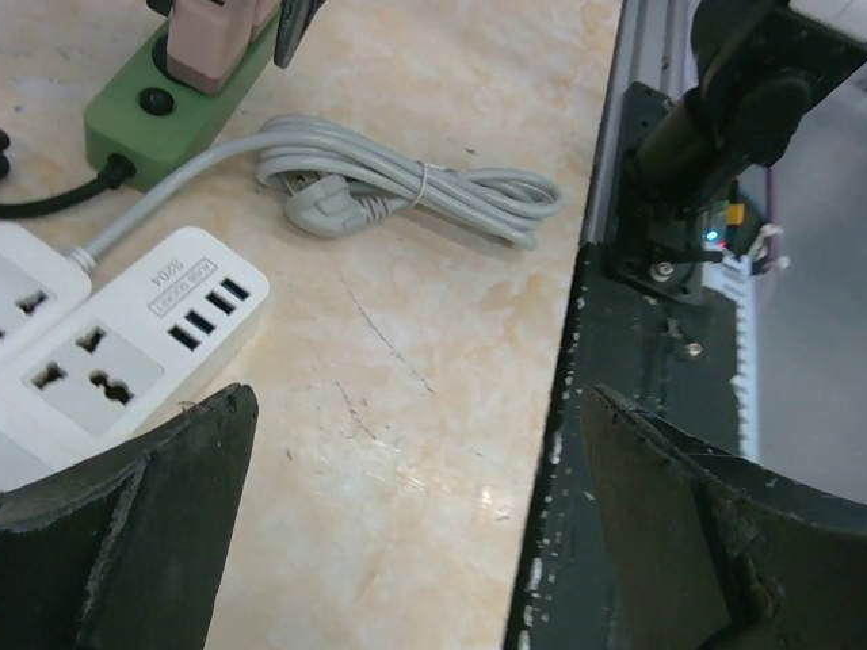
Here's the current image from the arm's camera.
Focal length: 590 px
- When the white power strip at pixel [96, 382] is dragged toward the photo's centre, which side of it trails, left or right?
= left
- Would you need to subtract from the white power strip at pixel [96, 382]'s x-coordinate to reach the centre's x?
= no
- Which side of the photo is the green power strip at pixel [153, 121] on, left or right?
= left
